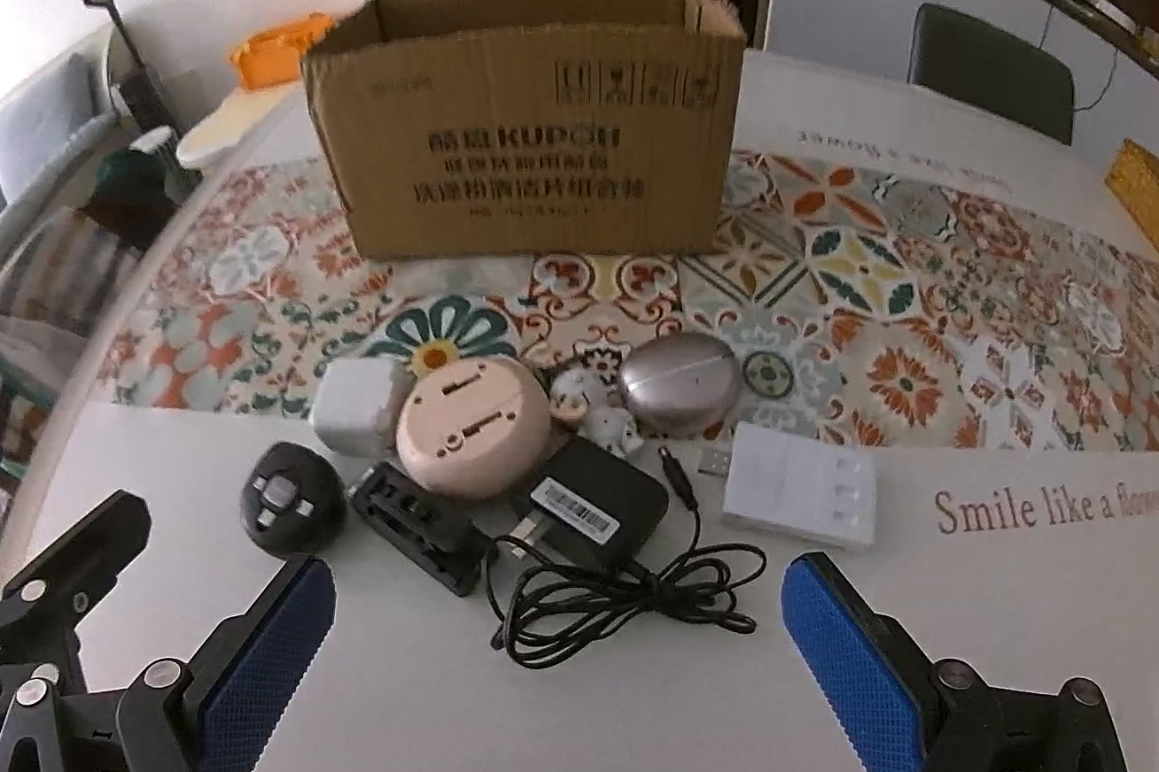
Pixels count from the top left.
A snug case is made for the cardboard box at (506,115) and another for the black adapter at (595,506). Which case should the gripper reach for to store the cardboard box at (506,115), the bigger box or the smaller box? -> the bigger box
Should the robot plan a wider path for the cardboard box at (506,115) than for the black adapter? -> yes
